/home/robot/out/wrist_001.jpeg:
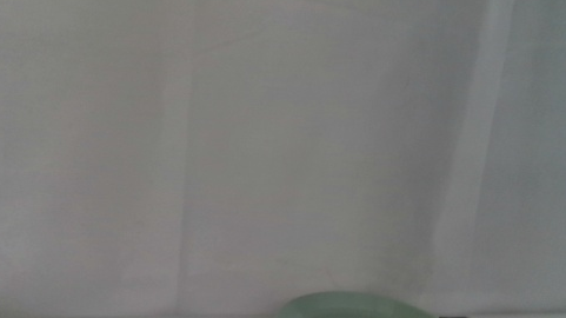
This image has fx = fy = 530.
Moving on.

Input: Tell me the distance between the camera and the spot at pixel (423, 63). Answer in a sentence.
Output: From where the picture was taken, the spot at pixel (423, 63) is about 54 centimeters away.
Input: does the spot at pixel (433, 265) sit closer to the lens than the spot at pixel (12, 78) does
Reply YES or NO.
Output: NO
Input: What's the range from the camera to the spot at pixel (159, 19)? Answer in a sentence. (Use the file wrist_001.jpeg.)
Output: The spot at pixel (159, 19) appears at a camera distance of 49 centimeters.
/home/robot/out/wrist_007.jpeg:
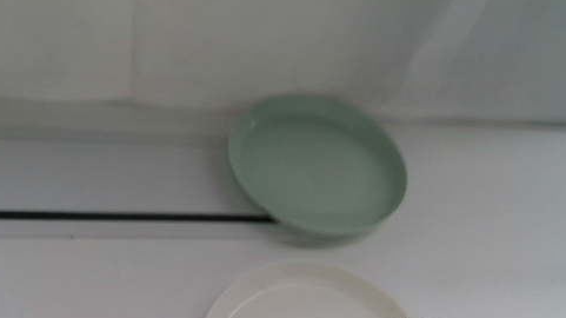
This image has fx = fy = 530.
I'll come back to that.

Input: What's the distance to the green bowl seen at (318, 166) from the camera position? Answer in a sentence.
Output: The green bowl seen at (318, 166) sits 57 centimeters from the camera.
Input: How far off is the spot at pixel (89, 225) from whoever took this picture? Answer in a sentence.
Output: From the viewpoint of this photo, the spot at pixel (89, 225) is 48 centimeters away.
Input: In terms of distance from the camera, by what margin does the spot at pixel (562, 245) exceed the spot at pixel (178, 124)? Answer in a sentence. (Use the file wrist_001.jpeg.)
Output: The spot at pixel (562, 245) sits deeper in the scene than the spot at pixel (178, 124), by 11 centimeters.
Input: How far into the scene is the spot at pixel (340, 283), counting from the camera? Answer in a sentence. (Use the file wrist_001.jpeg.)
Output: The estimated depth of the spot at pixel (340, 283) from the camera is 61 centimeters.
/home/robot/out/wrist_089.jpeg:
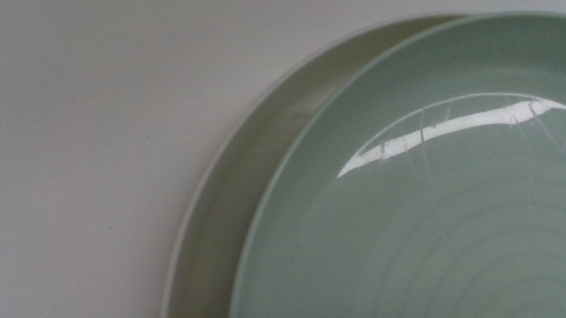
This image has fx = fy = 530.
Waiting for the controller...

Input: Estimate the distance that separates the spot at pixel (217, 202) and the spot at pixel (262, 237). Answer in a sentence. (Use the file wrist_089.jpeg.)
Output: Taking depth into account, the spot at pixel (217, 202) and the spot at pixel (262, 237) are 2 centimeters apart.
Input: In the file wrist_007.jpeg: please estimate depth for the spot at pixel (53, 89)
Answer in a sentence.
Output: From the lens, the spot at pixel (53, 89) is about 55 centimeters away.
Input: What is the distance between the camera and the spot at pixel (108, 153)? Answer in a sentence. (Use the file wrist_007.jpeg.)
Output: The estimated depth of the spot at pixel (108, 153) from the camera is 53 centimeters.
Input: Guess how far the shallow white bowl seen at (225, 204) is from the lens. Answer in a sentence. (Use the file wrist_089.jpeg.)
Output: The camera sees the shallow white bowl seen at (225, 204) at a depth of 15 centimeters.
